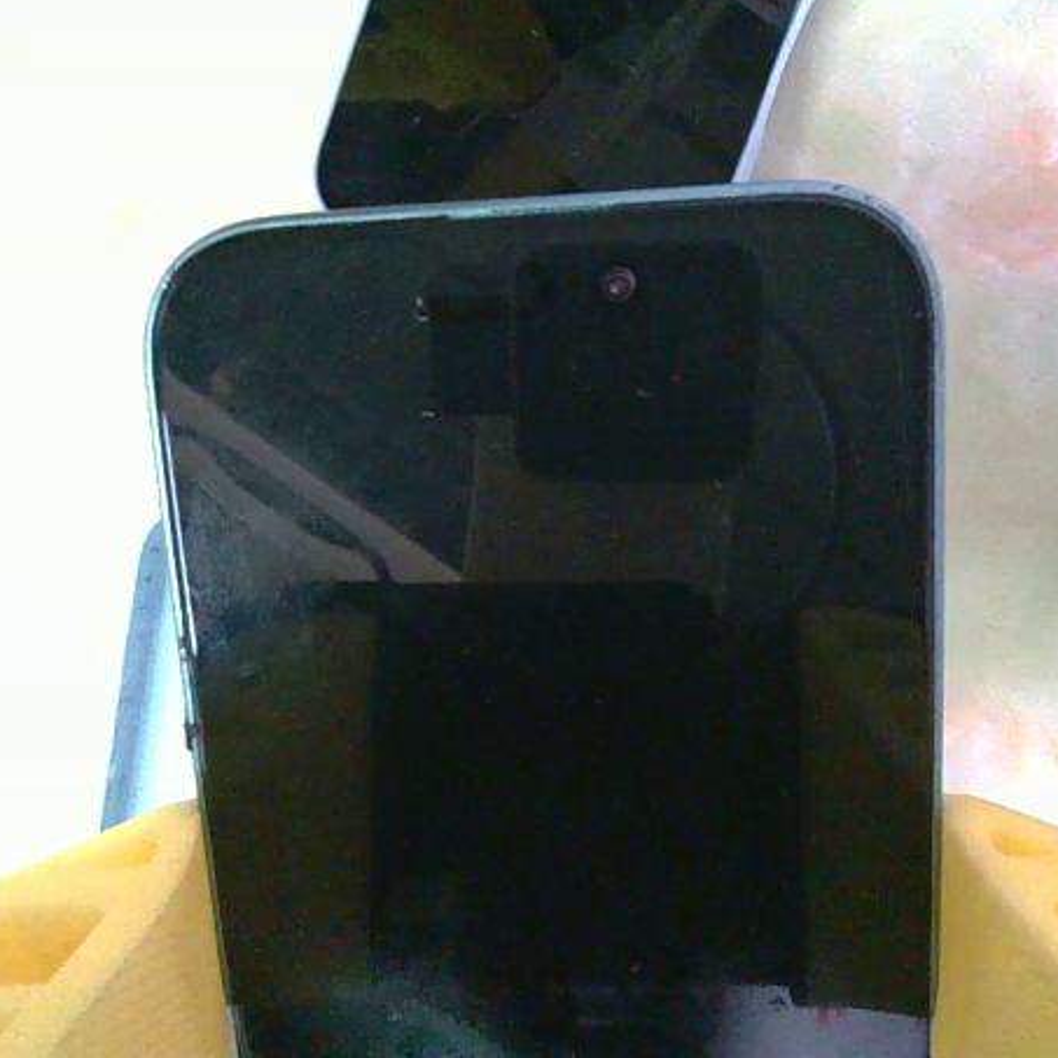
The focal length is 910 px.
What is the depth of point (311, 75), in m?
0.167
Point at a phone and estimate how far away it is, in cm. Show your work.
Location: (550, 486)
Edge pixels: (181, 621), (937, 621)
Size in the image = 937 - 181 = 756 px
Physical size ≈ 6.9 cm
Depth = focal length × physical size / size in the image = 910 × 6.9 / 756 = 8.3 cm
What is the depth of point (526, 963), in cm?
8.5
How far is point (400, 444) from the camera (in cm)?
8.2
